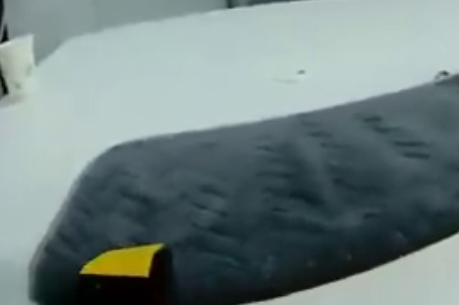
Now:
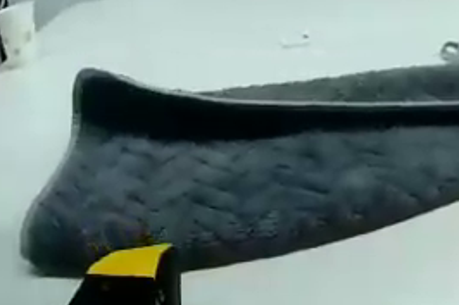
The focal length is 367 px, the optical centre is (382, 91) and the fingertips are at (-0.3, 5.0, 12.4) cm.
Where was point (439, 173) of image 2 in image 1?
[431, 210]
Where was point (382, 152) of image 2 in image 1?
[376, 190]
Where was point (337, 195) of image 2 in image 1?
[334, 235]
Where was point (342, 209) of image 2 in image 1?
[339, 249]
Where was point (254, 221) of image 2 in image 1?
[255, 264]
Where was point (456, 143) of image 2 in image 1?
[449, 178]
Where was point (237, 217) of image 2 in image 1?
[238, 261]
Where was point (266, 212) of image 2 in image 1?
[266, 256]
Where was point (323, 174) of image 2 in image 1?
[319, 215]
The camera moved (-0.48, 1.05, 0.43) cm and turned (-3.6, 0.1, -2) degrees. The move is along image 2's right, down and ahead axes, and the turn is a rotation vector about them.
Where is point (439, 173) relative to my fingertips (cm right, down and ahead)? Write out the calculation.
In image 1: (431, 210)
Lens distortion: too large to triangulate
Depth ~ 20.0 cm
Right of the camera ~ 3.2 cm
Down from the camera ~ 4.6 cm
Offset = (right, down, depth) - fingertips = (3.2, 4.6, 20.0) - (-0.3, 5.0, 12.4) = (3.5, -0.4, 7.6) cm
Would the fingertips close on that exact spot? no
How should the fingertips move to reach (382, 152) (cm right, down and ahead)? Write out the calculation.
In image 1: (376, 190)
Lens distortion: too large to triangulate
Depth ~ 21.2 cm
Right of the camera = (x - centre x) * depth / focal length = (382 - 382) * 21.2 / 367 = 0.0 cm
Down from the camera = (y - centre y) * depth / focal length = (152 - 91) * 21.2 / 367 = 3.5 cm
Offset = (right, down, depth) - fingertips = (0.0, 3.5, 21.2) - (-0.3, 5.0, 12.4) = (0.3, -1.5, 8.8) cm
Would the fingertips close on that exact spot? no
